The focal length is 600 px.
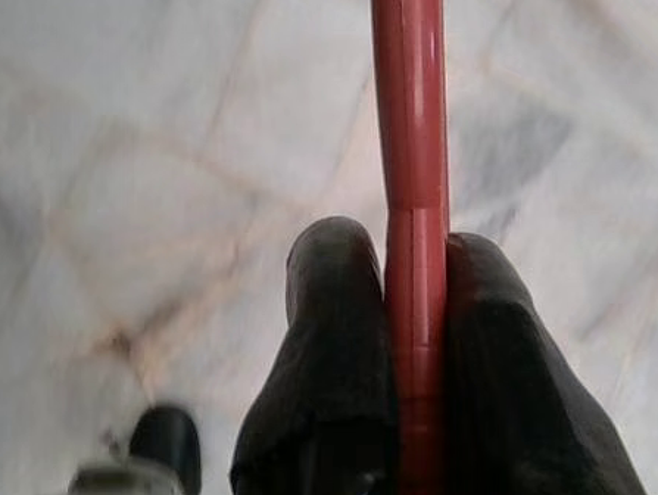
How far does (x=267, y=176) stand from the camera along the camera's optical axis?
632 millimetres

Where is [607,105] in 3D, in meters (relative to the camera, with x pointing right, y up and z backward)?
(0.323, 0.164, -0.686)

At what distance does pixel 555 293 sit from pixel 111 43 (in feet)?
1.821

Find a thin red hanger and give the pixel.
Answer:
(409,87)

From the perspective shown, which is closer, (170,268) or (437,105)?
(437,105)

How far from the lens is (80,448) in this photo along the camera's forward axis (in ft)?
1.922

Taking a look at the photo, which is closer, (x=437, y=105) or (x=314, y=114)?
(x=437, y=105)

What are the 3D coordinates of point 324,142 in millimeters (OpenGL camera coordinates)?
(-4, 113, -641)

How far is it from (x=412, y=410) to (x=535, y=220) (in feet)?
2.079

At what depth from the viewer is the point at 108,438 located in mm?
589

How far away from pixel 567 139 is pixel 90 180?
523 millimetres

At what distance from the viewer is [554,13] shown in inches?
27.19

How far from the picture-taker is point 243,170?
63.0 centimetres

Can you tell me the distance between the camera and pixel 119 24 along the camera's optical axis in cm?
63.9

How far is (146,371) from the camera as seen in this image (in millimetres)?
600

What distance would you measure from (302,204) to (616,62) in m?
0.407

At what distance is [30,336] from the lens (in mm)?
594

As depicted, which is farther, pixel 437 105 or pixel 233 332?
pixel 233 332
